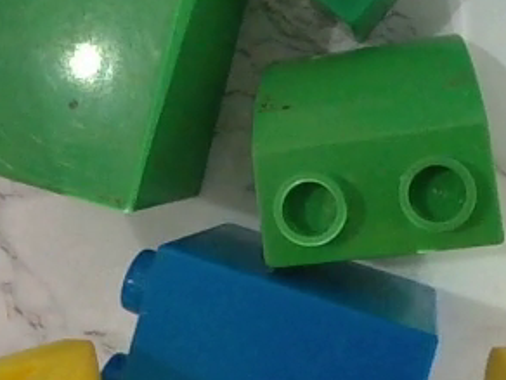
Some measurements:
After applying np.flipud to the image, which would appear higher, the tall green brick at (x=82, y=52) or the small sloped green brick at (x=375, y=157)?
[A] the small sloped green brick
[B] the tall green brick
A

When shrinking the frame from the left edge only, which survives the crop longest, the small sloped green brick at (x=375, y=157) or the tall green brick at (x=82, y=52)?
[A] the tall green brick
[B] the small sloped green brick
B

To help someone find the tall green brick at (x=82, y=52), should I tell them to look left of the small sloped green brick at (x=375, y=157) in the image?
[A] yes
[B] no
A

